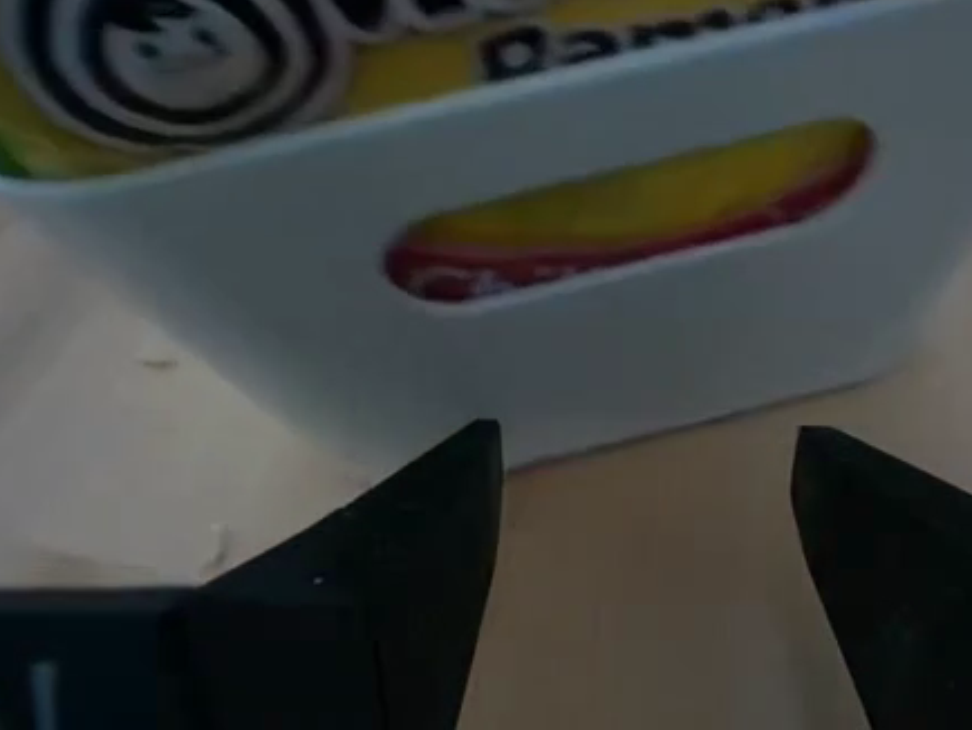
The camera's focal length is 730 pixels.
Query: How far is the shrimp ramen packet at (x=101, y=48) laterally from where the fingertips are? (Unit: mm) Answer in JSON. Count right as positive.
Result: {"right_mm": -44}
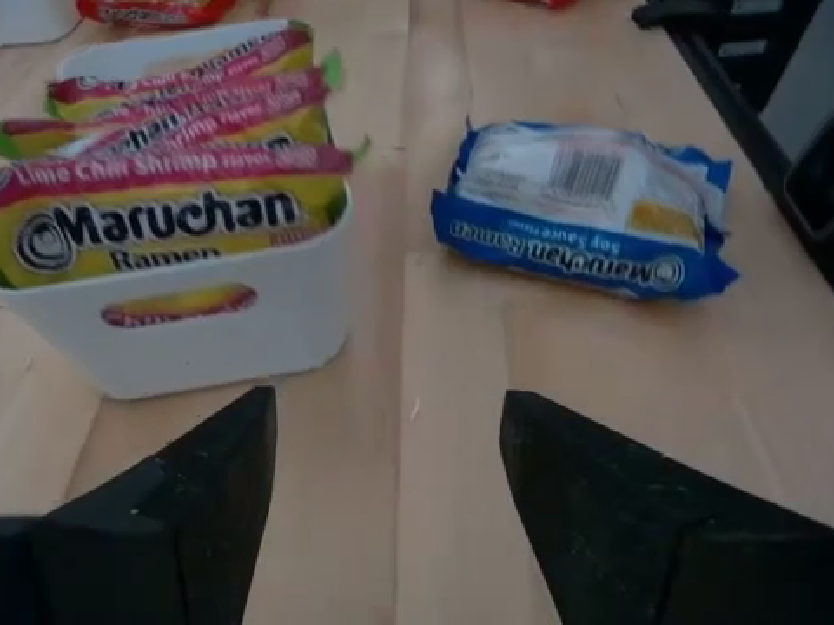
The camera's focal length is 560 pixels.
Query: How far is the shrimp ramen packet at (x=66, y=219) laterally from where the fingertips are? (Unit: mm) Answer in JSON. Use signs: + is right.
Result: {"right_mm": -100}
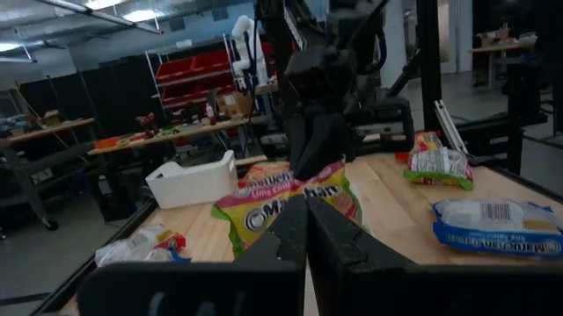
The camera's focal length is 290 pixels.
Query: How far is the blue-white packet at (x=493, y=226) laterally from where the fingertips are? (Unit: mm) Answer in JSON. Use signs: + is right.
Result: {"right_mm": 241}
